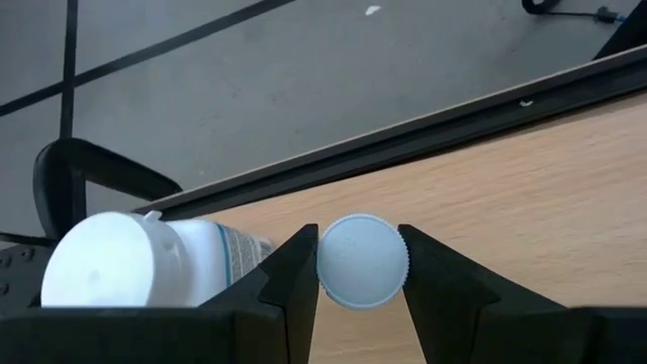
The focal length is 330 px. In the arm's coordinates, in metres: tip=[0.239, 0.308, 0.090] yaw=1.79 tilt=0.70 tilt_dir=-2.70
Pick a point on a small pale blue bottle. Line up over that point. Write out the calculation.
Small pale blue bottle: pixel (361, 260)
Going straight down, the gripper lands at: (356, 242)
Error right in the picture ≈ 0.003 m
Error up in the picture ≈ -0.008 m
Picture right, in the arm's axes = (cos(yaw), sin(yaw)) = (cos(1.79), sin(1.79)) = (-0.217, 0.976)
Picture up, in the arm's axes = (-sin(yaw), cos(yaw)) = (-0.976, -0.217)
Move = error right * picture right + error up * picture up = 0.003 * (-0.217, 0.976) + (-0.008) * (-0.976, -0.217) = (0.007, 0.005) m
Target = tip + move = (0.239, 0.308) + (0.007, 0.005) = (0.246, 0.313) m
Length of the move = sqrt(0.007^2 + 0.005^2) = 0.009 m
Already lined up (within 0.02 m)? 0.009 < 0.02, so yes
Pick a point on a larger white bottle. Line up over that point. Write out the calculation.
Larger white bottle: pixel (133, 265)
Going straight down, the gripper lands at: (356, 242)
Error right in the picture ≈ -0.057 m
Error up in the picture ≈ -0.010 m
Picture right, in the arm's axes = (cos(yaw), sin(yaw)) = (cos(1.79), sin(1.79)) = (-0.217, 0.976)
Picture up, in the arm's axes = (-sin(yaw), cos(yaw)) = (-0.976, -0.217)
Move = error right * picture right + error up * picture up = -0.057 * (-0.217, 0.976) + (-0.010) * (-0.976, -0.217) = (0.022, -0.053) m
Target = tip + move = (0.239, 0.308) + (0.022, -0.053) = (0.261, 0.255) m
Length of the move = sqrt(0.022^2 + (-0.053)^2) = 0.057 m
Already lined up (within 0.02 m)? 0.057 >= 0.02, so no
